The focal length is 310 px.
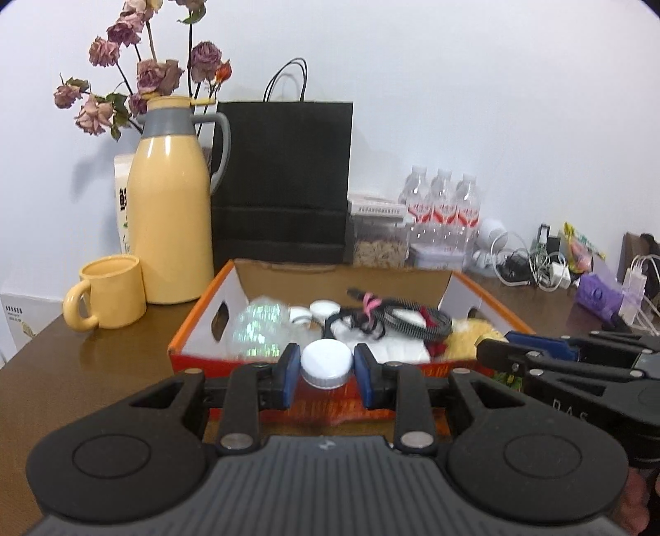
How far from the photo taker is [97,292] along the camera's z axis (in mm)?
317

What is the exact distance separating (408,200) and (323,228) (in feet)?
0.690

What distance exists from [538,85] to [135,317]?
40.75 inches

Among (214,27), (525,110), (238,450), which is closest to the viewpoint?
(238,450)

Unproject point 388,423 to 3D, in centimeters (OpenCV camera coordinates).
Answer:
(5.2, 12.8, 24.1)

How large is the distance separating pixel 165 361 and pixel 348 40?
0.691m

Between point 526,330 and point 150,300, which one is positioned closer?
point 526,330

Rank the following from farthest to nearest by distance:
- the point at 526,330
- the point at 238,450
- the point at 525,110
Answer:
1. the point at 525,110
2. the point at 526,330
3. the point at 238,450

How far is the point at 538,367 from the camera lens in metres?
0.130

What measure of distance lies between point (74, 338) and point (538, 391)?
479 millimetres

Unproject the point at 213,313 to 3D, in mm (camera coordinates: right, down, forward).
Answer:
(-119, 40, 303)

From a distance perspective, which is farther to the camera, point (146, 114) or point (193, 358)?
point (146, 114)

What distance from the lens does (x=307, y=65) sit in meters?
0.549

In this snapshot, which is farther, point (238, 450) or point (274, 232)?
point (274, 232)

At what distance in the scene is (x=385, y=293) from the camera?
444 millimetres

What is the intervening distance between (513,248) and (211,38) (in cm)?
89.7

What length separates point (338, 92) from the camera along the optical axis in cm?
57.5

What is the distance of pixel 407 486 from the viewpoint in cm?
4.5

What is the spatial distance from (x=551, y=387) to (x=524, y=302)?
50.5 cm

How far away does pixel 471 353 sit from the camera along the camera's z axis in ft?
0.863

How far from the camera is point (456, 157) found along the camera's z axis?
637mm

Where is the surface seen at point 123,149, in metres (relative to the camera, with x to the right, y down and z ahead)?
(-0.485, -0.299, 0.568)

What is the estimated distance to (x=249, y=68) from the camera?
0.540m
